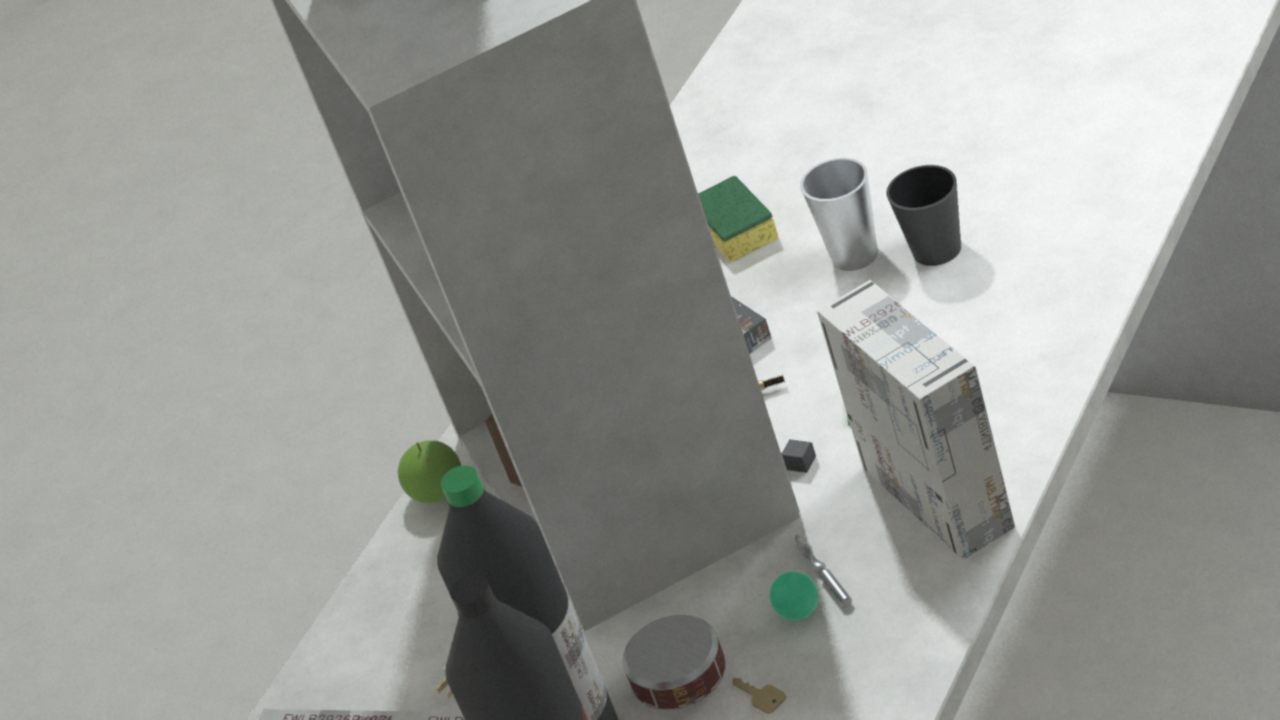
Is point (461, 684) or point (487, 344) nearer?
point (461, 684)

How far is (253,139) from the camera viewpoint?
16.096ft

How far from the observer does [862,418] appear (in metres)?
2.306

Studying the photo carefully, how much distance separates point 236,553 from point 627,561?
5.995 ft

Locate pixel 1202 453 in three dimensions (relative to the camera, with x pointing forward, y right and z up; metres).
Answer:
(3.623, 0.784, -0.130)

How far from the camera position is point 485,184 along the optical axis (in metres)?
2.033

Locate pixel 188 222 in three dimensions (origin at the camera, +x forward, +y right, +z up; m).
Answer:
(4.752, -0.826, 0.251)

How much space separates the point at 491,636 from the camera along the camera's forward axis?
76.60 inches

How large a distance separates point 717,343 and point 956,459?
22.5 centimetres

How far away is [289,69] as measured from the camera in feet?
16.612

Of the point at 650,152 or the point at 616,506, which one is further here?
the point at 616,506

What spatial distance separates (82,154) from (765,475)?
3010mm

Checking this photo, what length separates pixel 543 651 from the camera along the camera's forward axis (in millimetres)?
1969

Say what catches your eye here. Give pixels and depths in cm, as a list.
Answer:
- sponge (737, 218): 266.1 cm

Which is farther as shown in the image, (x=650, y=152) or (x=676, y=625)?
(x=676, y=625)

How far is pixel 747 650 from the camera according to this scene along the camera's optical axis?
88.60 inches

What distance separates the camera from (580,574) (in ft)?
7.494

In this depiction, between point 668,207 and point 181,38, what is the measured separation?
10.939 feet
